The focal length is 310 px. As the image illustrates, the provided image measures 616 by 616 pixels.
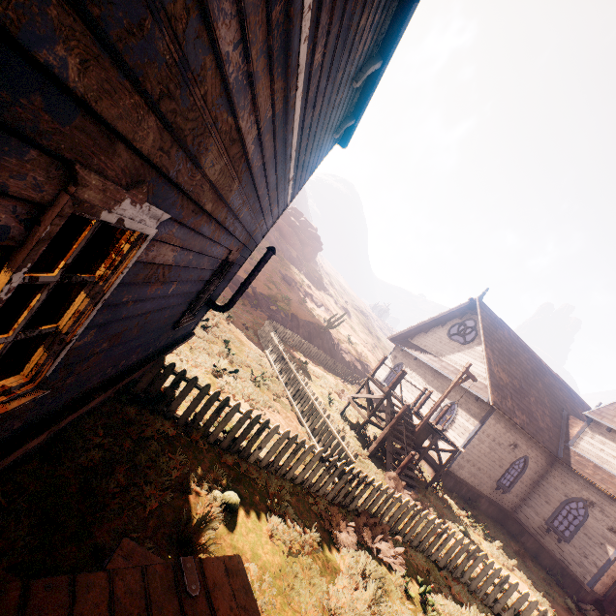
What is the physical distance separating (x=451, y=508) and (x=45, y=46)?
58.0 feet

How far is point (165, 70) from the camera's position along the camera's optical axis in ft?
4.43

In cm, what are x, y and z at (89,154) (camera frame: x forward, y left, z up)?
(131, 92, 65)

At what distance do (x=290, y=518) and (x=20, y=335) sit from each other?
588 cm

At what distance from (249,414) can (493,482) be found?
16971mm

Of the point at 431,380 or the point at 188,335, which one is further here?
the point at 431,380

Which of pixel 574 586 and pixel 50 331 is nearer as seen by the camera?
pixel 50 331

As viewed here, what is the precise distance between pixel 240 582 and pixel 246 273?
1032 inches

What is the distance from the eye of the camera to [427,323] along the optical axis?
75.2 ft

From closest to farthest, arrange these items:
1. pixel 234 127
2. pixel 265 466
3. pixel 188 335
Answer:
pixel 234 127 < pixel 265 466 < pixel 188 335

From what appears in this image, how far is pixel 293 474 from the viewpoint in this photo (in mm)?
7129

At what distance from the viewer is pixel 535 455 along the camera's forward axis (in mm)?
17080

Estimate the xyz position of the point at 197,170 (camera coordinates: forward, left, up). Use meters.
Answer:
(2.28, 0.82, 1.01)

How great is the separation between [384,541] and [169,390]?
5.63m

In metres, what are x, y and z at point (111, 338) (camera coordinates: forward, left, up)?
(3.08, 1.95, -0.30)

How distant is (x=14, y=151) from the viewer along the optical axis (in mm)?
1037

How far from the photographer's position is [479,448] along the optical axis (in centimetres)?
1608

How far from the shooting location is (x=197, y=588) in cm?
185

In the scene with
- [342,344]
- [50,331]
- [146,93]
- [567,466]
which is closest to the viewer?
[146,93]

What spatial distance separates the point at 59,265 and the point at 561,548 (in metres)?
22.7

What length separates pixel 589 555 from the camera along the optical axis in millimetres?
14380

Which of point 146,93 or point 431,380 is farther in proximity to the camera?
point 431,380

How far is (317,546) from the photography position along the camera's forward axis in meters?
5.96
